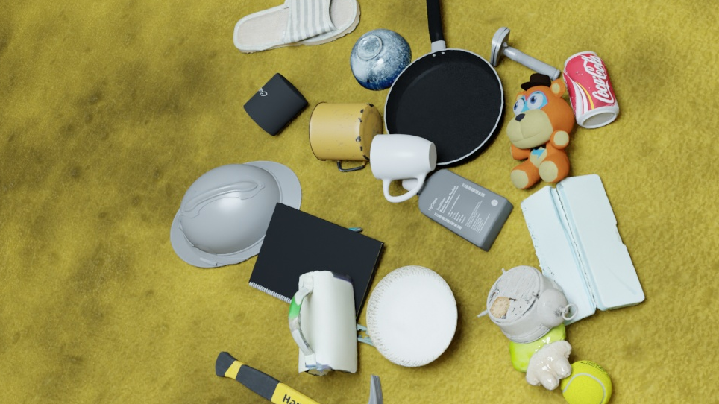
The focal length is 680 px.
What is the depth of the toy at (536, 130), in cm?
102.9
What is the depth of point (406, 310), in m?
0.99
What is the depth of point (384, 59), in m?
1.17
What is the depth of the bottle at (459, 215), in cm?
107.2
